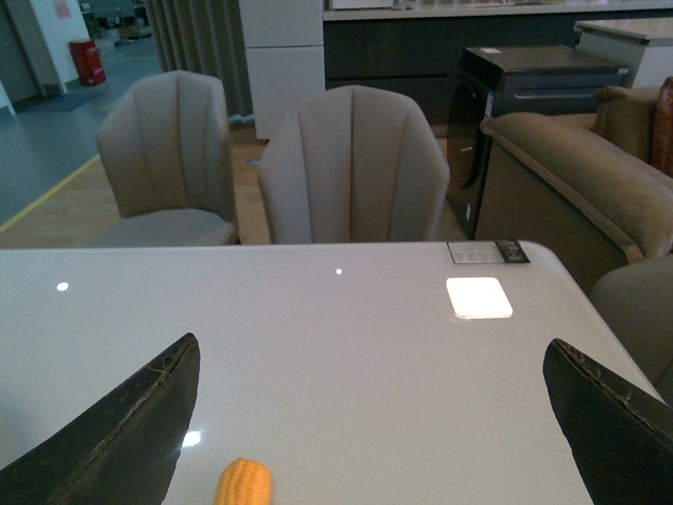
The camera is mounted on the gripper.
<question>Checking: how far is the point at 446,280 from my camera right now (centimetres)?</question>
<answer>Roughly 73.5cm.</answer>
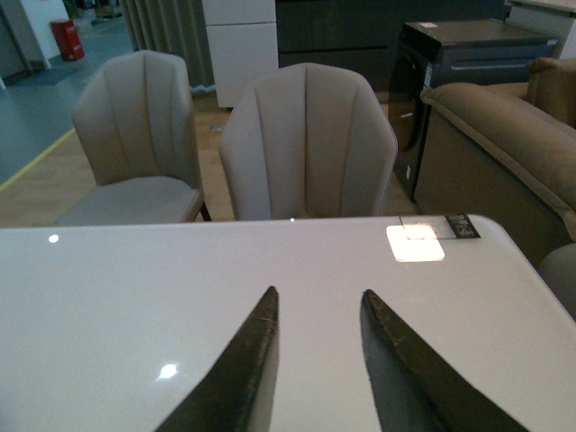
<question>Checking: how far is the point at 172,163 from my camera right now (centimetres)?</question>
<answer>Roughly 141.7cm.</answer>
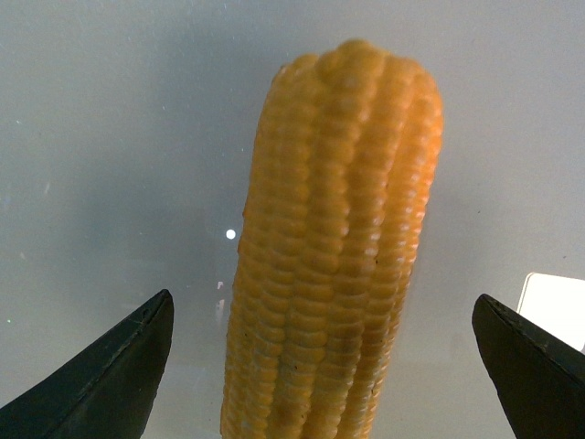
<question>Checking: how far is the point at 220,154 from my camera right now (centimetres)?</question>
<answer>Roughly 13.9cm.</answer>
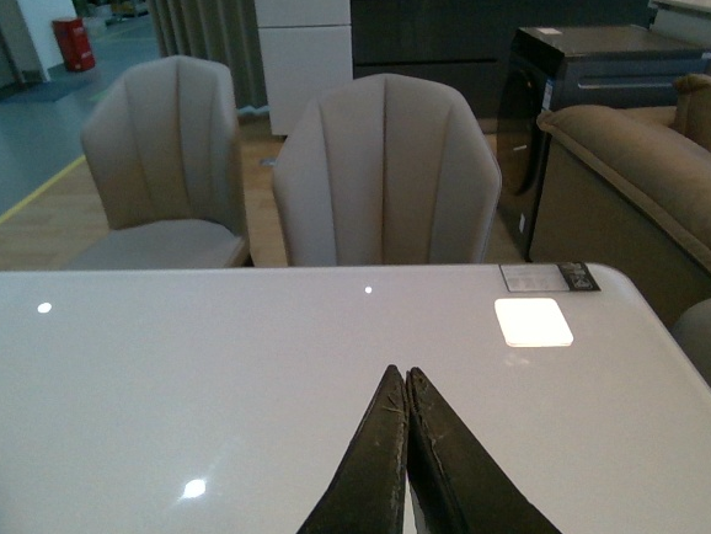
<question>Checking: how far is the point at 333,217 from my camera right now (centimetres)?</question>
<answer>Roughly 104.6cm.</answer>
